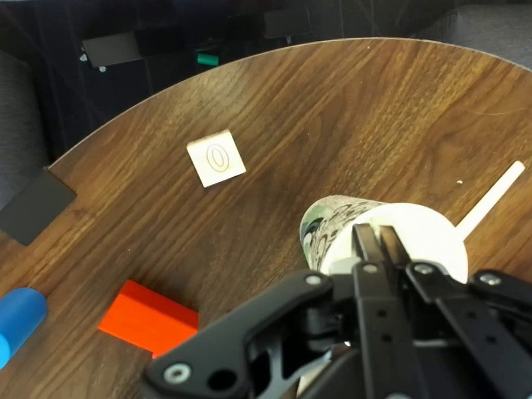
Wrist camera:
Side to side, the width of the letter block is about 31 millimetres.
